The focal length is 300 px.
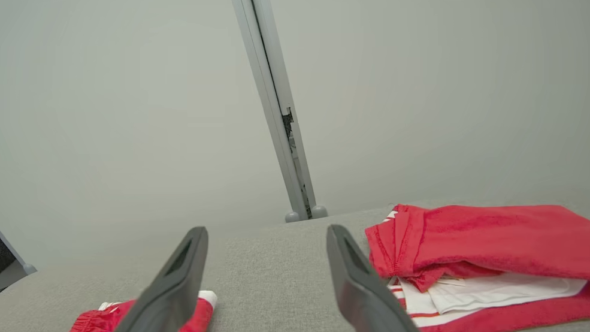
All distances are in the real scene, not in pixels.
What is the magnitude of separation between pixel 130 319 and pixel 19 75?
0.947 meters

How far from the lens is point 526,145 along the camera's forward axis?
2.307ft

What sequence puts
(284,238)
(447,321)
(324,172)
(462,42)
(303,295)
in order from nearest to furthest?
(447,321) < (303,295) < (284,238) < (462,42) < (324,172)

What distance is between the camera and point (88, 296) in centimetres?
40.1

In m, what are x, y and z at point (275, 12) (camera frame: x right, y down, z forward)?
(-0.042, -0.310, 0.646)

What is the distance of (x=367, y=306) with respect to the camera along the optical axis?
0.239 feet

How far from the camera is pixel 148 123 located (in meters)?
0.726

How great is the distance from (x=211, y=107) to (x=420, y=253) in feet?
1.866

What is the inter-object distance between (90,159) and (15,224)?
1.370 ft

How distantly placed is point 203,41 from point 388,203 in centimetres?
57.6

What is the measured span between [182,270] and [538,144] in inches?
33.14

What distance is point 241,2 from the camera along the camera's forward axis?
64.1cm

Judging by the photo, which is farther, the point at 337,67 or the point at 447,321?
the point at 337,67

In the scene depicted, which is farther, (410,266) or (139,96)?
(139,96)

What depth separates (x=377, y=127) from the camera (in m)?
0.711

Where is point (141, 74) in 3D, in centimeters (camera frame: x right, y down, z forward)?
(-35.9, -21.5, 68.9)

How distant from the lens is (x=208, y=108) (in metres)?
0.709

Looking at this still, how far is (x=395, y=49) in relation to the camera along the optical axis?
656 mm

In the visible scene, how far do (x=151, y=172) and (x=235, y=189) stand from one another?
23.3cm

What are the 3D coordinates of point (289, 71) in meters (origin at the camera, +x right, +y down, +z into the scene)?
(-0.014, -0.203, 0.682)

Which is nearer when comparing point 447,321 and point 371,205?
point 447,321

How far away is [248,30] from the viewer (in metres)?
0.656

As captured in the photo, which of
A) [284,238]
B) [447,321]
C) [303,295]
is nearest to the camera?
[447,321]
